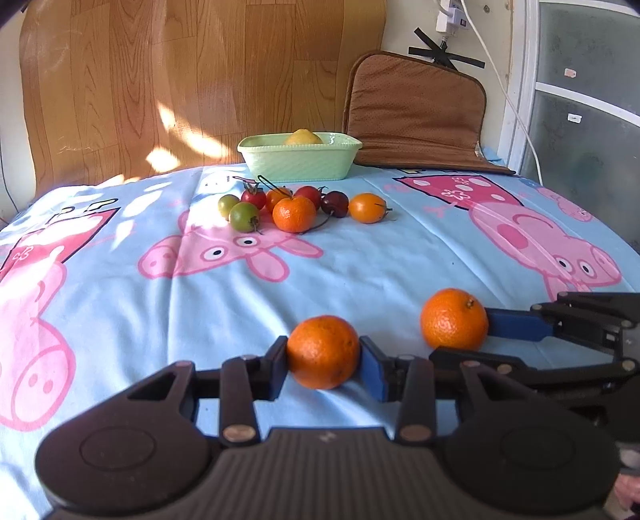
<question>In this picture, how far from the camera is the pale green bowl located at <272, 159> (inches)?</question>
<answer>I'd say 14.2 in.</answer>
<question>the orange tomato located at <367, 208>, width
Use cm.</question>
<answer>The orange tomato located at <367, 208>: about 3.4 cm.</answer>
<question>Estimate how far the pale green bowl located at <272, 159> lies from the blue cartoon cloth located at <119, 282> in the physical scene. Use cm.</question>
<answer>Close to 24.5 cm.</answer>
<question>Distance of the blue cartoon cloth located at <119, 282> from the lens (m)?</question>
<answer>It's 0.198 m away.</answer>
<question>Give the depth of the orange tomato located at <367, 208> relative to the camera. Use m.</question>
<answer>Approximately 0.274 m.</answer>
